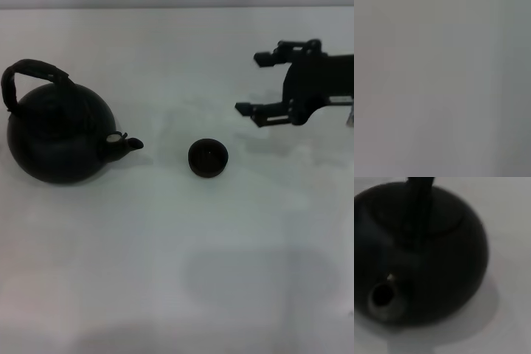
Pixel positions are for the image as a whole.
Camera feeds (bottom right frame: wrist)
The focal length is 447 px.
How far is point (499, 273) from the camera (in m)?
0.436
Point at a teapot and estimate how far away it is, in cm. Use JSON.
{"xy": [409, 252], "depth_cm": 31.5}
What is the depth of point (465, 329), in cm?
36.9
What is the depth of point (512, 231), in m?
0.499
